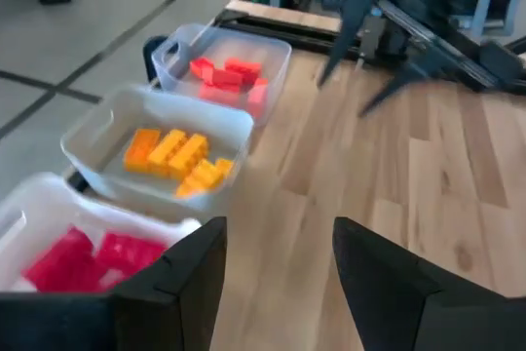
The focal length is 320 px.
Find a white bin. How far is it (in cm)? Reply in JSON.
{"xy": [140, 107], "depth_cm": 44.5}
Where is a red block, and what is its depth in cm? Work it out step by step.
Position in the image: (248, 68)
Opposite edges: (225, 67), (259, 75)
Size in the image = sqrt((259 - 225)^2 + (75 - 67)^2) = 35 px
Real size ≈ 6.2 cm
Depth = focal length * real size / size in the image = 320 * 6.2 / 35 = 56.7 cm
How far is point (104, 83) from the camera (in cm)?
196.2
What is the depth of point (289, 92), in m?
0.565
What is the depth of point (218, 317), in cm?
31.3
